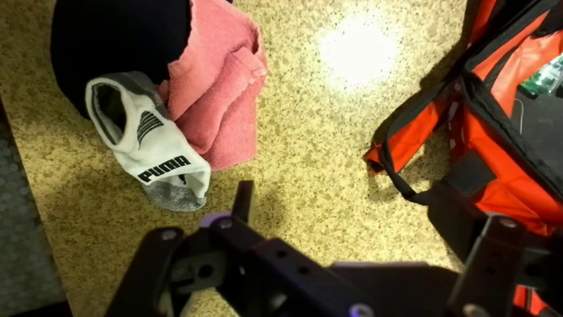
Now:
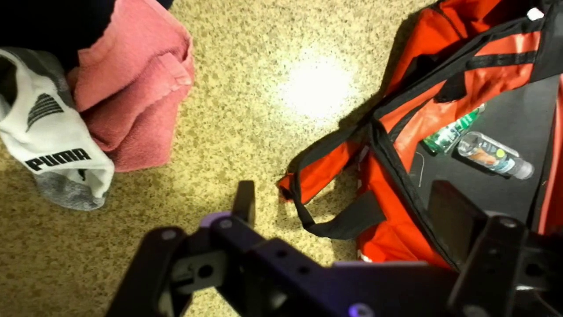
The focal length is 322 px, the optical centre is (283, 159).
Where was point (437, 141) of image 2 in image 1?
[538, 82]
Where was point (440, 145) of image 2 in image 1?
[543, 86]
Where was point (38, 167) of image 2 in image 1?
[148, 178]
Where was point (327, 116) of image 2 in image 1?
[406, 79]
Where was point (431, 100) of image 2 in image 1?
[528, 37]
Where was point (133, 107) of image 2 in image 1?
[220, 107]
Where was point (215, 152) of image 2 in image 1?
[298, 137]
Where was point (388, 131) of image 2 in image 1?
[482, 81]
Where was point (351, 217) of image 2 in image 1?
[458, 180]
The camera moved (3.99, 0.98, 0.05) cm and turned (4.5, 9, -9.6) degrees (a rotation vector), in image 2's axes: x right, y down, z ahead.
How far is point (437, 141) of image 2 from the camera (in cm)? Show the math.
Match in image 1: (538, 82)
Lens distortion: small
With the camera's turn undone = (538, 82) rotated by (-4.5, -9, 9.6) degrees = (468, 149)
Parallax in x = 468 − 437 = 31 px
Pixels from centre = 468 − 283 = 185 px
Depth = (focal length × move right − pixels from centre × move ahead) / parallax = (322 × 3.99 − 185 × 0.05) / 31 = (1284.78 − 9.25) / 31 = 1275.53 / 31 = 41.1 cm
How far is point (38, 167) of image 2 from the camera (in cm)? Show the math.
Match in image 1: (148, 178)
Lens distortion: small
With the camera's turn undone = (148, 178) rotated by (-4.5, -9, 9.6) degrees = (79, 177)
Parallax in x = 79 − 38 = 41 px
Pixels from centre = 79 − 283 = -204 px
Depth = (focal length × move right − pixels from centre × move ahead) / parallax = (322 × 3.99 − (-204) × 0.05) / 41 = (1284.78 − (-10.2)) / 41 = 1294.98 / 41 = 31.6 cm
